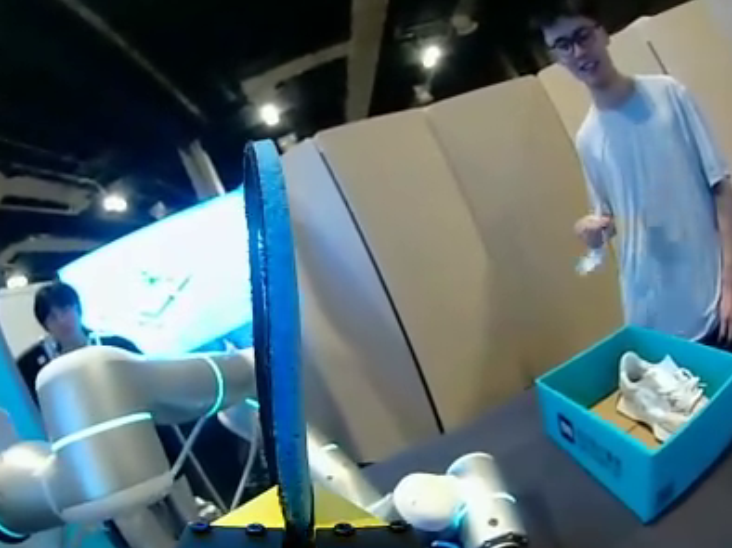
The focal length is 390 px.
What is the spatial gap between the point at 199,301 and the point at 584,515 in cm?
173.1

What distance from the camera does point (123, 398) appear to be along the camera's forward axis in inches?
12.88

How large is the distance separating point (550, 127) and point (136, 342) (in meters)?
2.576

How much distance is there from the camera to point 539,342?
212.6cm

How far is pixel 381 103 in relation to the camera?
459.3 centimetres

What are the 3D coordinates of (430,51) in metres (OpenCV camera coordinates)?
(0.869, -2.731, 4.183)

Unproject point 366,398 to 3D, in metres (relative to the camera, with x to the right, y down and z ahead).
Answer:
(0.014, 0.668, 2.039)

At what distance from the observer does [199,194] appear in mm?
4025

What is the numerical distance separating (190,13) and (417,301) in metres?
2.996

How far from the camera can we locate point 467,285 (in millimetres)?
2033

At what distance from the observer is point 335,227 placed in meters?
1.899

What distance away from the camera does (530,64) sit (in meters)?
3.931

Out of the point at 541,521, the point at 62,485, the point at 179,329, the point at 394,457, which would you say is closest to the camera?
the point at 62,485

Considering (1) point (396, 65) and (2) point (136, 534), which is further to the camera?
(1) point (396, 65)

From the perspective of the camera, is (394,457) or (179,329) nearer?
(394,457)

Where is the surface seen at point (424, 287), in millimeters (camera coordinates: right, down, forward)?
(292, 60, 1941)

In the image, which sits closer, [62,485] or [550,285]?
[62,485]

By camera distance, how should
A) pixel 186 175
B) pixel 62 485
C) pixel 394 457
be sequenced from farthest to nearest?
pixel 186 175 > pixel 394 457 > pixel 62 485

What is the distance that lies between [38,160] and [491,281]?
4145 mm

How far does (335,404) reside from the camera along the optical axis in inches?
83.19

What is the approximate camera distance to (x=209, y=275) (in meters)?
1.766

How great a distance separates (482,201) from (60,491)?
217.6 centimetres

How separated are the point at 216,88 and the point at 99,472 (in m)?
4.195
